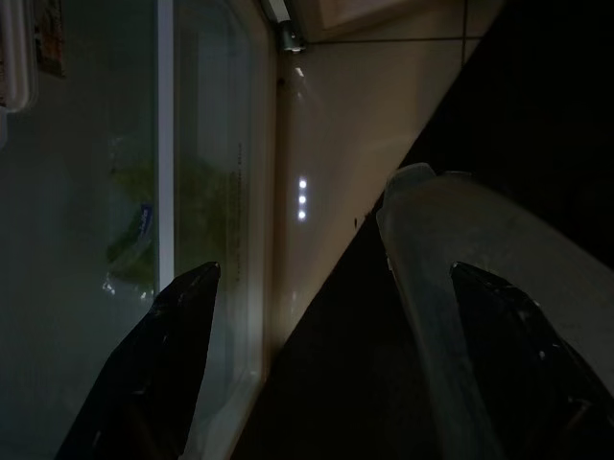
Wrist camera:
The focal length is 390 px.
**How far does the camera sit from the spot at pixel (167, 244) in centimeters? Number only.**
31.7

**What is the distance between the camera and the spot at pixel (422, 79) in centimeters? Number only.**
59.1

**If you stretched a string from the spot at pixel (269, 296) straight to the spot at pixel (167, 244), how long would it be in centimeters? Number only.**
30.9

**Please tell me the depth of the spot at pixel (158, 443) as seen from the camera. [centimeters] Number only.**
7.0

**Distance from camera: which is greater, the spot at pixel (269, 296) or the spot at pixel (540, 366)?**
spot at pixel (269, 296)

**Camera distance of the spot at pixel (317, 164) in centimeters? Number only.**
61.0

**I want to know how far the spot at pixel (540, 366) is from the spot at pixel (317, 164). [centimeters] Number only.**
55.2

